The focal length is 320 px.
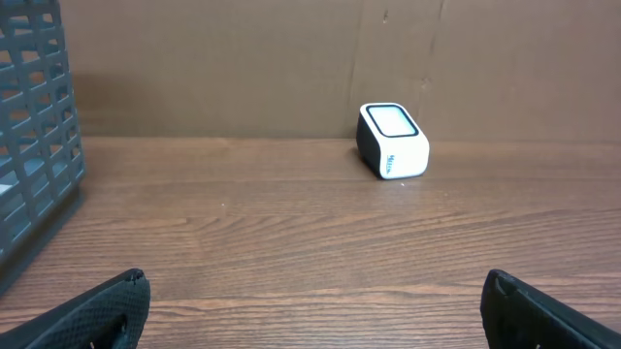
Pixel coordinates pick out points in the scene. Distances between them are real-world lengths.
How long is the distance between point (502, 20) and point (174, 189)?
63.1 cm

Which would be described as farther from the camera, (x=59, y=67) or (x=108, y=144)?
(x=108, y=144)

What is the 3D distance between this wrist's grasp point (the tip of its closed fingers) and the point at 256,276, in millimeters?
239

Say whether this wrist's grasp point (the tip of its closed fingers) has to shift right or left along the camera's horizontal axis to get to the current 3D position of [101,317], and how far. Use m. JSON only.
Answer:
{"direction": "left", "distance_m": 0.047}

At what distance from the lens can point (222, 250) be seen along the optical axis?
346 millimetres

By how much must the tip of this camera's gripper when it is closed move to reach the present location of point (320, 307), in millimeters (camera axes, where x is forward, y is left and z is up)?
(195, -9, -88)

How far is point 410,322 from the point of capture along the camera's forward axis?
282 mm

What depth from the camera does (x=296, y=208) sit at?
42.2 centimetres

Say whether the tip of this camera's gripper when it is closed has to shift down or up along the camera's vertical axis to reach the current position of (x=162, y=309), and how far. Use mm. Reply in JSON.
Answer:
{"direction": "down", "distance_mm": 85}

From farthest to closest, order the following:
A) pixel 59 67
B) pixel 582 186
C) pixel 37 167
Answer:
pixel 582 186, pixel 59 67, pixel 37 167

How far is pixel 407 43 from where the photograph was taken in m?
0.57

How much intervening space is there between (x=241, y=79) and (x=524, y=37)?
1.757 ft

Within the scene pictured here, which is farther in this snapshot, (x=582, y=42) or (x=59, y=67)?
(x=582, y=42)

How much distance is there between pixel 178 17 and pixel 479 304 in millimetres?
584

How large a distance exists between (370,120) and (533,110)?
408mm

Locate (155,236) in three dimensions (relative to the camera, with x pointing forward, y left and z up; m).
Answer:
(0.359, 0.178, -0.069)

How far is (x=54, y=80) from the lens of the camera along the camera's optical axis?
31.7 cm

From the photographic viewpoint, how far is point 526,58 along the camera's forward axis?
60.7cm

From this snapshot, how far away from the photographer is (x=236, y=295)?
0.971 feet

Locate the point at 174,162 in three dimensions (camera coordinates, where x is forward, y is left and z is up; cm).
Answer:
(51.0, 22.3, 2.2)

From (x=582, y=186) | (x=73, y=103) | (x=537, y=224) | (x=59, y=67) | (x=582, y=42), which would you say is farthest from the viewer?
(x=582, y=42)

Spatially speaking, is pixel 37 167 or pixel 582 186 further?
pixel 582 186

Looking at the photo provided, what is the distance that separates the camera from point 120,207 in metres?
0.40

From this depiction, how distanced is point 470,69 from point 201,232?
1.859 feet

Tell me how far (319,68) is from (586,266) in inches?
18.89

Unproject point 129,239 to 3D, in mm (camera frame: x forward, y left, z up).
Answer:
(350, 203, -72)

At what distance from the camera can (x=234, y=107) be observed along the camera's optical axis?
599 mm
